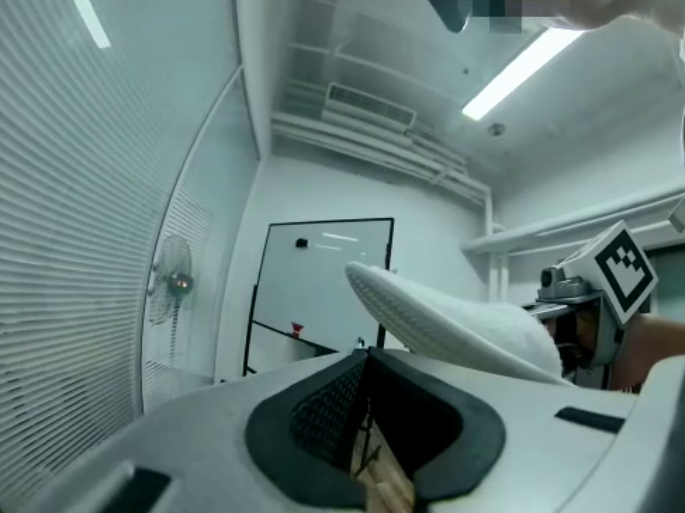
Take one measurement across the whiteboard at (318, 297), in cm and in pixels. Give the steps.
Real span ≈ 84.1 cm
Edge pixels: (313, 341), (329, 223)
Span in the image = √((329 - 313)² + (341 - 223)²) = 119 px
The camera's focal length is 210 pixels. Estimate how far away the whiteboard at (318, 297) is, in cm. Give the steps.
Depth = focal length × real span / span in the image = 210 × 84.1 / 119 = 148.4 cm
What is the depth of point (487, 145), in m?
2.40
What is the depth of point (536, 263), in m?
2.13
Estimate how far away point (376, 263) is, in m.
1.29
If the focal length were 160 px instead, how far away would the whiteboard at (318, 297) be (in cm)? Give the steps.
Depth = focal length × real span / span in the image = 160 × 84.1 / 119 = 113.1 cm
